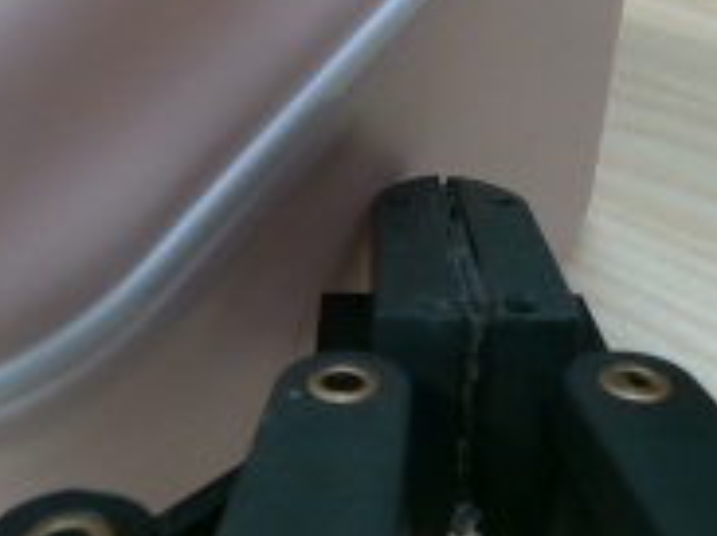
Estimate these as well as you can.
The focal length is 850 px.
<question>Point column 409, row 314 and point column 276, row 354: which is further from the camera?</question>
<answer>Point column 276, row 354.</answer>
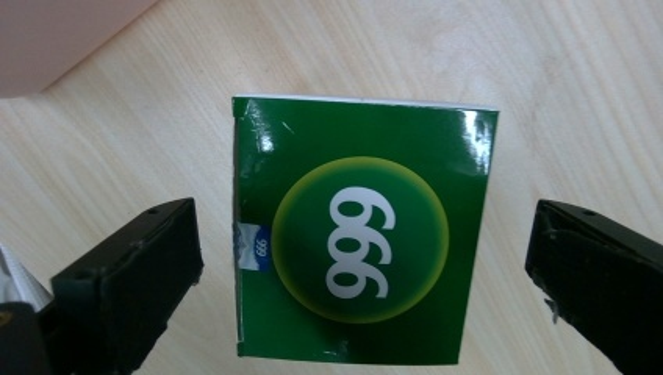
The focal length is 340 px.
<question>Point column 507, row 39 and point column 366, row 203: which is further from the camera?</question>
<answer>Point column 507, row 39.</answer>
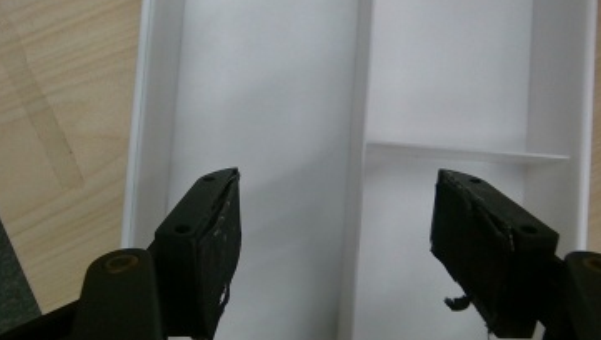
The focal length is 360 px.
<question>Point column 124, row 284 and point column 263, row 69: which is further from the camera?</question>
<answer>Point column 263, row 69.</answer>
